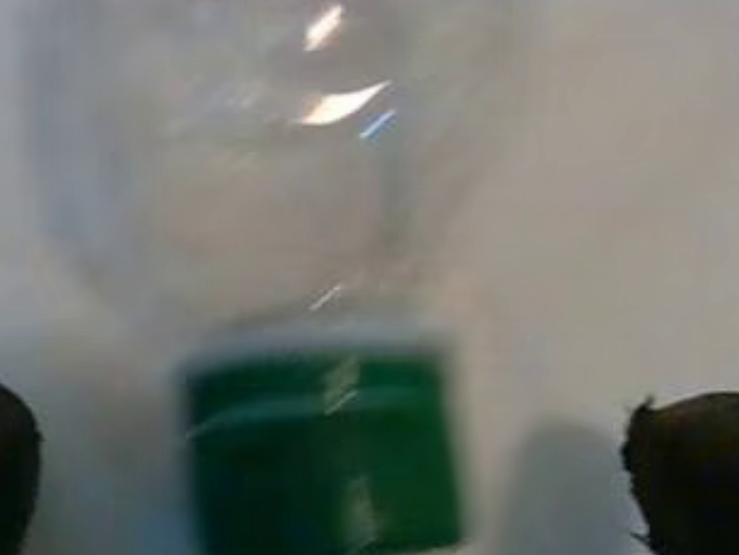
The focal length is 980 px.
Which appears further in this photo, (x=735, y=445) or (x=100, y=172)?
(x=100, y=172)

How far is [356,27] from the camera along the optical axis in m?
0.142

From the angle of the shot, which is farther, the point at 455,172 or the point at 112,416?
the point at 455,172

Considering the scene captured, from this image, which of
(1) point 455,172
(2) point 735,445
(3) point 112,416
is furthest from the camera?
(1) point 455,172

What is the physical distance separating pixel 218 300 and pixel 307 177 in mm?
22

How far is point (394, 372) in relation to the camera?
0.107 m

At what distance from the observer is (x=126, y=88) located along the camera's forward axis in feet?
0.430

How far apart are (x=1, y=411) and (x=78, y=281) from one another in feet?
0.107

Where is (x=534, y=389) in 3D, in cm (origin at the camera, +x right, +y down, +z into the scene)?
(2.2, 1.5, 13.4)

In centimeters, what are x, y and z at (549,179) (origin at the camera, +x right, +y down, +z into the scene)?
(2.6, -1.4, 14.8)

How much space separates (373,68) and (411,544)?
0.226 feet

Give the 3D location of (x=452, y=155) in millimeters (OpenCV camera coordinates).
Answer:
(11, -17, 144)

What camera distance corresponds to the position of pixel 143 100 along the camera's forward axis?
131 millimetres

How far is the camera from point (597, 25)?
0.533 feet

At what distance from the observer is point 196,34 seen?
0.134m

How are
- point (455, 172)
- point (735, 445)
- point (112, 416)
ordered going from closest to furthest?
point (735, 445) → point (112, 416) → point (455, 172)

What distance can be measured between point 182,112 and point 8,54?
0.025m

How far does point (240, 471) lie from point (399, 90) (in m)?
0.066

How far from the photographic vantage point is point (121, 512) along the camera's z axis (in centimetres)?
11.0

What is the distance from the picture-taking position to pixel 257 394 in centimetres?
10.1

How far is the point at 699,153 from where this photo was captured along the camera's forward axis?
16.0cm

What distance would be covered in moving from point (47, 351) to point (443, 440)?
0.049m

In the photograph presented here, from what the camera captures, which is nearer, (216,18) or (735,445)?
(735,445)
